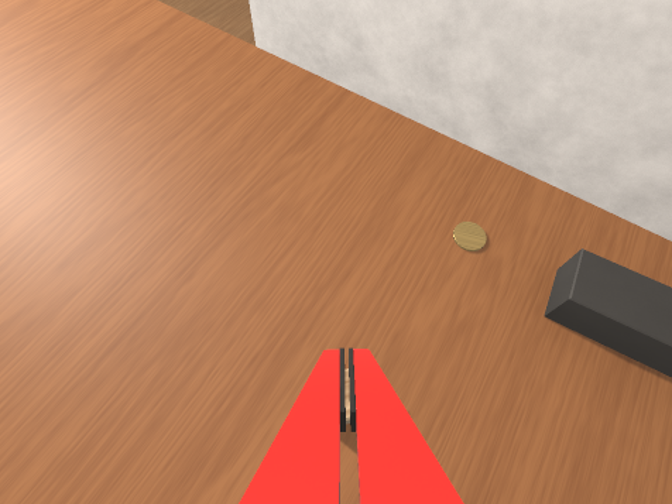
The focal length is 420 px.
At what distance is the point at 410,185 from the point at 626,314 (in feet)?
0.460

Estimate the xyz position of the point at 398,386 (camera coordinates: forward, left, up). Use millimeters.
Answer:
(220, -33, -69)

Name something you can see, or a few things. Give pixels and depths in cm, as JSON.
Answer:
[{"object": "coin", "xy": [469, 236], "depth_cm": 25.9}, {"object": "box", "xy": [637, 316], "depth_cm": 20.9}]

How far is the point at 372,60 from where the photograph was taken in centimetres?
67.9

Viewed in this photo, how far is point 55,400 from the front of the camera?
0.697 feet

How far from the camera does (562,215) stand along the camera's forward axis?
271 millimetres

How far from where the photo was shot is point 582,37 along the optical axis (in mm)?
480

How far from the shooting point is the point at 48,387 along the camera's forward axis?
21.5 centimetres

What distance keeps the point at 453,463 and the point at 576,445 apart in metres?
0.063

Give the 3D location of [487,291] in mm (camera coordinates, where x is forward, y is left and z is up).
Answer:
(245, -89, -23)

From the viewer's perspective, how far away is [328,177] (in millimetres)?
279

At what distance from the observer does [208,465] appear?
7.94 inches

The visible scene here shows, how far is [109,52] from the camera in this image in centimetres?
32.8
